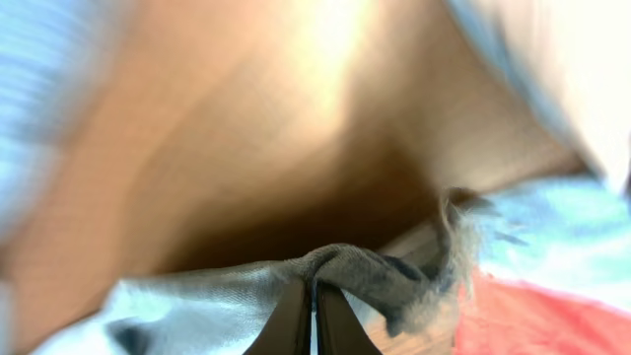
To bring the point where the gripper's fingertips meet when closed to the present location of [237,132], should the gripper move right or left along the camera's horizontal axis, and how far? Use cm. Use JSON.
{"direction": "left", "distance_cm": 4.3}

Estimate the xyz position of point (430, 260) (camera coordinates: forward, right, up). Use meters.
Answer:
(0.183, 0.067, -0.048)

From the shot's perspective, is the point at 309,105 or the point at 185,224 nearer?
the point at 309,105

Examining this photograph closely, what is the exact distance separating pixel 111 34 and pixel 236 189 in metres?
0.108

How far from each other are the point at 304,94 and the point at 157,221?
14.0 centimetres

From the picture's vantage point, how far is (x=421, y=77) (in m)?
0.151

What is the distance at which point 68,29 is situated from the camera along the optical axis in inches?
6.85

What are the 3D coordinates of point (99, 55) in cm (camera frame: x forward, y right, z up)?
(17.7, -11.9, 6.7)

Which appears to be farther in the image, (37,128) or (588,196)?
(37,128)

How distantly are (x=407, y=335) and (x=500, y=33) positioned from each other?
19.1 cm

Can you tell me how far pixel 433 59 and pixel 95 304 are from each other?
0.327 meters

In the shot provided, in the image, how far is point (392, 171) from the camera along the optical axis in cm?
17.3

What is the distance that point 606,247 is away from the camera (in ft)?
0.500

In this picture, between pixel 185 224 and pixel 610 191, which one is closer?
pixel 610 191

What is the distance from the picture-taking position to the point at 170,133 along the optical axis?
7.49 inches

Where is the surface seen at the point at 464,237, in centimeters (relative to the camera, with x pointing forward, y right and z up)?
(16.9, 8.1, -3.2)

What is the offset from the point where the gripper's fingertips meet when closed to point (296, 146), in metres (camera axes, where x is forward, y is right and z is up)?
(0.084, -0.009, 0.051)

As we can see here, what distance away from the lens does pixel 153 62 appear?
173 millimetres

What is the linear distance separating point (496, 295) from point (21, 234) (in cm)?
35.5

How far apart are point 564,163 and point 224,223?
7.64 inches

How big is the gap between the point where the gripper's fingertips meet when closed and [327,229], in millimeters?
104

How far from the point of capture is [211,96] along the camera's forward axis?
0.574ft

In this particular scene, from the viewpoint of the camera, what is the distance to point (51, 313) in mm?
300

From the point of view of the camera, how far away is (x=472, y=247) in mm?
169

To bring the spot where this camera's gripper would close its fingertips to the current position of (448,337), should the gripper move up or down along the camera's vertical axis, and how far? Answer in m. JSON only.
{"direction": "down", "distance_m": 0.072}
